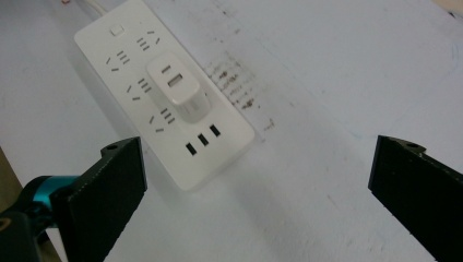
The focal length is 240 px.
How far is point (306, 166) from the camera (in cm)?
24.0
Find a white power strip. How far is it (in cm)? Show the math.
Location: (197, 133)
Endpoints: (128, 115), (198, 66)
Span in pixels = √((198 - 128)² + (115 - 66)²) = 85 px
Physical span ≈ 8.4 cm
Distance from the camera = focal length · physical span / span in pixels = 240 · 8.4 / 85 = 23.7 cm
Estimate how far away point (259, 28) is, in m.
0.29
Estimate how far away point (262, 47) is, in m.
0.28
